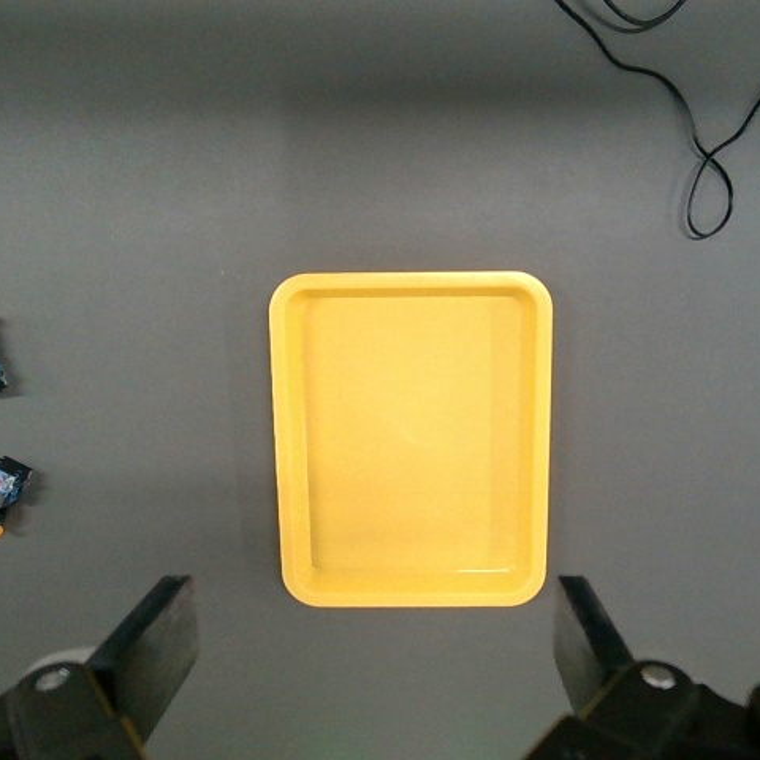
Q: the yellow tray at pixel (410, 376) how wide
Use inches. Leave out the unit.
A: 10.4
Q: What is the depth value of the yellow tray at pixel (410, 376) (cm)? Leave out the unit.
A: 61.2
